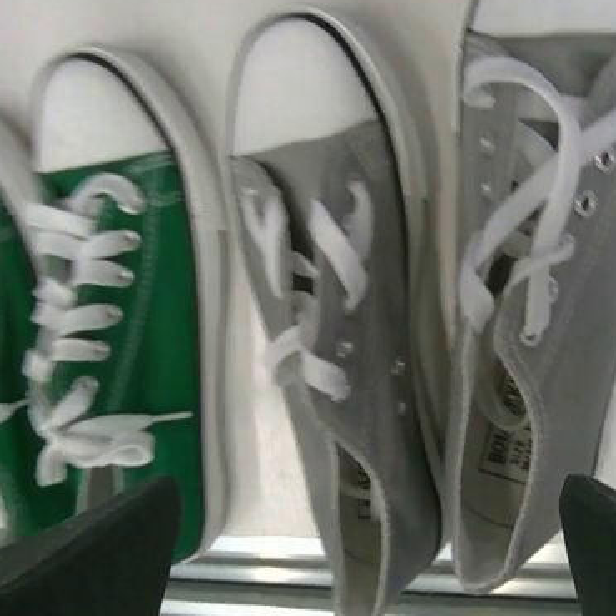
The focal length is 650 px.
- On a mirror-reversed display of this view, which side of the grey sneaker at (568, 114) would the green shoe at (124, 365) show up on, left or right?
- Right.
- Suppose wrapping paper unrolled sideways across the frame reached the green shoe first and the grey sneaker second. Which edge, right or left, did it start at?
- Left.
- Assuming the grey sneaker and the green shoe were identical in real size, which would cover more pixels, the green shoe or the grey sneaker?
- The grey sneaker.
- If this photo were flipped upside down, would the green shoe appear above the grey sneaker?
- Yes.
